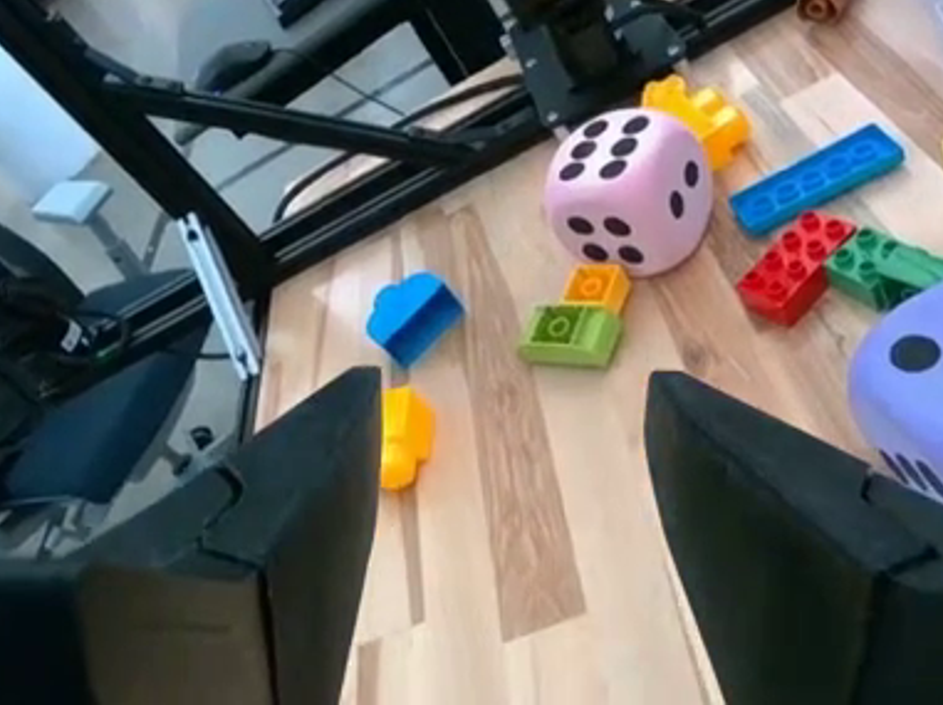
- Suppose the frame were flipped horizontally; would the yellow block @ (404, 409) then be rightward of the pink die @ (629, 171)?
- yes
- Which way should the blue block @ (862, 157) slide to get closer to the centre of the photo, right or left?
- left
- Going from the top of the image toward the bottom, which do you get to later: the blue block @ (862, 157) or the yellow block @ (404, 409)?
- the yellow block
- If the blue block @ (862, 157) were turned to face the yellow block @ (404, 409), would it be facing to the right or left in the photo?
- left
- If something struck the pink die @ (629, 171) on its left as seen in the photo, would the pink die @ (629, 171) move toward the edge or the middle of the frame?
- the edge
